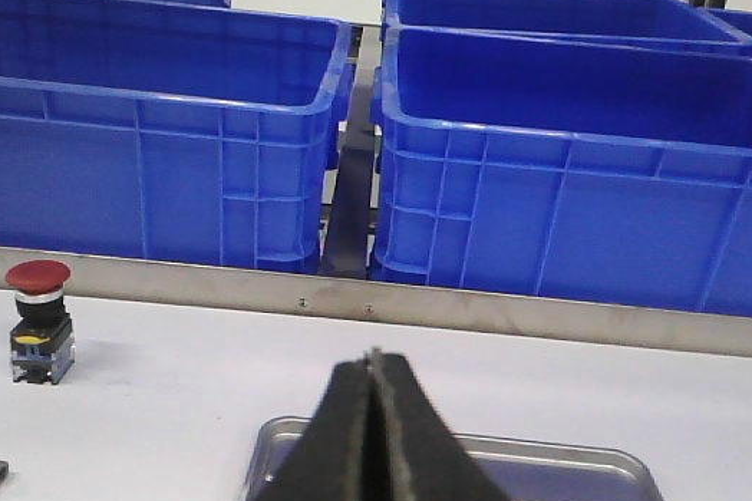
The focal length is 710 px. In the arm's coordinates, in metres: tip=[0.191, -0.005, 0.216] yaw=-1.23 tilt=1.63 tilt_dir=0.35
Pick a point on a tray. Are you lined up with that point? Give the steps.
Tray: at (597, 500)
Where the gripper would land if lowered vertically: below the image
Gap right in the image ≈ 0.138 m
Gap up in the image ≈ 0.240 m
Image right, in the arm's axes = (cos(yaw), sin(yaw)) = (cos(-1.23), sin(-1.23)) = (0.334, -0.942)
Image up, in the arm's axes = (-sin(yaw), cos(yaw)) = (0.942, 0.334)
Move = gap right * image right + gap up * image up = 0.138 * (0.334, -0.942) + 0.240 * (0.942, 0.334) = (0.272, -0.050) m
Target = tip + move = (0.191, -0.005) + (0.272, -0.050) = (0.463, -0.055) m
Length of the move = sqrt(0.272^2 + (-0.050)^2) = 0.277 m
Lined up (within 0.02 m)? 0.277 >= 0.02, so no
